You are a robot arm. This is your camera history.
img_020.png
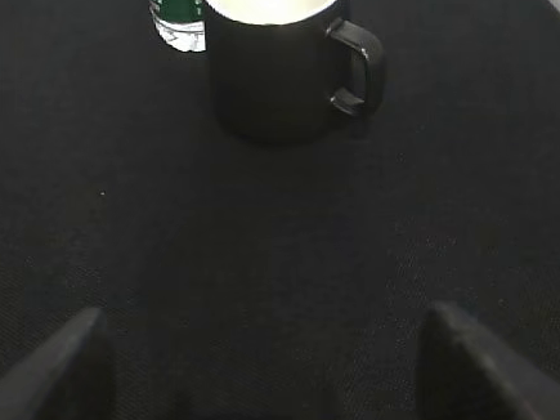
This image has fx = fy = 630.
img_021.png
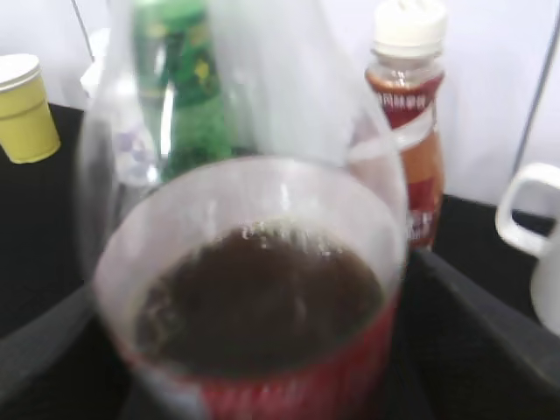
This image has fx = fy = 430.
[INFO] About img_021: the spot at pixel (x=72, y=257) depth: 345 mm
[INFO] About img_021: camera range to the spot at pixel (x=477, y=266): 295 mm
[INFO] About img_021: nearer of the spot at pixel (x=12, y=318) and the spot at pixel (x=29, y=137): the spot at pixel (x=12, y=318)
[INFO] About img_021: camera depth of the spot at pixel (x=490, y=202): 352 mm
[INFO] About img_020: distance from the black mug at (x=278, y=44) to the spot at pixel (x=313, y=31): 16 mm
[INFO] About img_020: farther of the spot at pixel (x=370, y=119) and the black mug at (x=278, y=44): the spot at pixel (x=370, y=119)
